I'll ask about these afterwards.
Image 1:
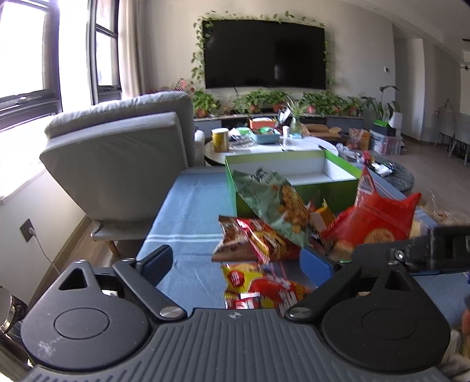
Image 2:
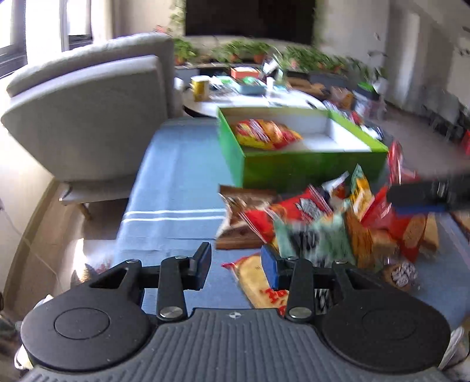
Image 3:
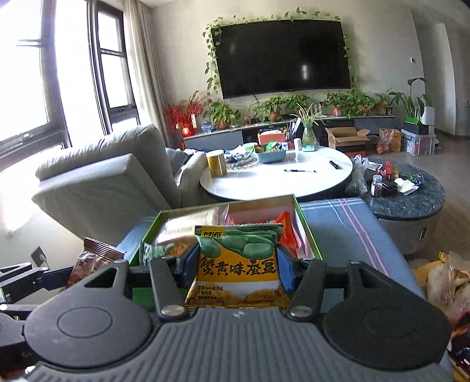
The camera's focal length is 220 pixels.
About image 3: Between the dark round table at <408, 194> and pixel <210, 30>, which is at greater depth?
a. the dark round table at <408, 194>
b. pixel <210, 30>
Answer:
b. pixel <210, 30>
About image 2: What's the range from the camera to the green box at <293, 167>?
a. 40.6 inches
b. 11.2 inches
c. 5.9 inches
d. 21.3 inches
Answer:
b. 11.2 inches
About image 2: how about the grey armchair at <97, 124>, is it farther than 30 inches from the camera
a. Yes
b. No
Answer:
b. No
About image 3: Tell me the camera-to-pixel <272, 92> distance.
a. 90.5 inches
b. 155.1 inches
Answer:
a. 90.5 inches
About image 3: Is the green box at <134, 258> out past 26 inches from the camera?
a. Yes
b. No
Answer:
b. No
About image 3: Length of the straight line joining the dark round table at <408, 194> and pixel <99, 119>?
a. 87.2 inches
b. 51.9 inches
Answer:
a. 87.2 inches
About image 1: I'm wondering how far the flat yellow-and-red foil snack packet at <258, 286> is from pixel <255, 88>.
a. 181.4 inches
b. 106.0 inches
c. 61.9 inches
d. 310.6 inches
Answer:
b. 106.0 inches
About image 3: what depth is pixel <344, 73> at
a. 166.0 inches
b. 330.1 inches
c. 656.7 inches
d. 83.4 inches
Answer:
d. 83.4 inches
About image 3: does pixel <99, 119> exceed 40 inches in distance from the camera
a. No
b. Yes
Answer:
b. Yes
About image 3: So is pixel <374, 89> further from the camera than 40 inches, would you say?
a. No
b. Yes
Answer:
b. Yes
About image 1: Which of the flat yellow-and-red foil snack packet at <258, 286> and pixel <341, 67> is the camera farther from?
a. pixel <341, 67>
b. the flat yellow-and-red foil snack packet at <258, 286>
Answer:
a. pixel <341, 67>
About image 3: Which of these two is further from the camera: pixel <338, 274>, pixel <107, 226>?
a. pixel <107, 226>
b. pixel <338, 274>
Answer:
a. pixel <107, 226>
